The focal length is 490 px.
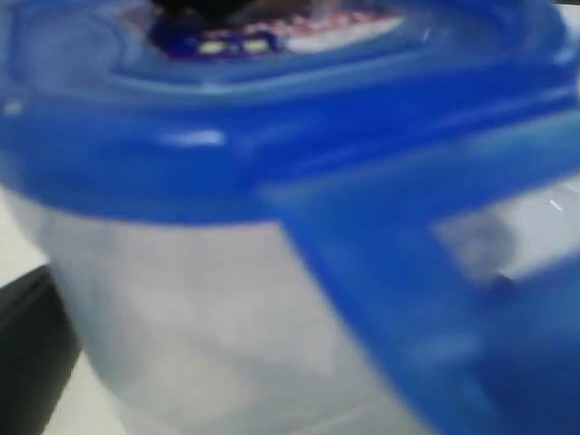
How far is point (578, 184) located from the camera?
33.3cm

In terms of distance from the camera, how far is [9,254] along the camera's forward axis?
286 millimetres

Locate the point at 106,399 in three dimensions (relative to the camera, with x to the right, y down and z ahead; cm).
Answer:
(-7.8, 7.7, 21.3)

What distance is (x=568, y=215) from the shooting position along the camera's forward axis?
304 mm

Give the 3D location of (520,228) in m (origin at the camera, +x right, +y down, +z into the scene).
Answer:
(0.136, 0.006, 0.297)

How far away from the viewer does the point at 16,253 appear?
11.29 inches

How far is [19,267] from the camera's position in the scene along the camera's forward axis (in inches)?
10.89

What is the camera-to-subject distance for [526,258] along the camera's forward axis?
0.911ft

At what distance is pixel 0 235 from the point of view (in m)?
0.300

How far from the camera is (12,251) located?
288 millimetres

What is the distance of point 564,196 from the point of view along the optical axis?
12.57 inches
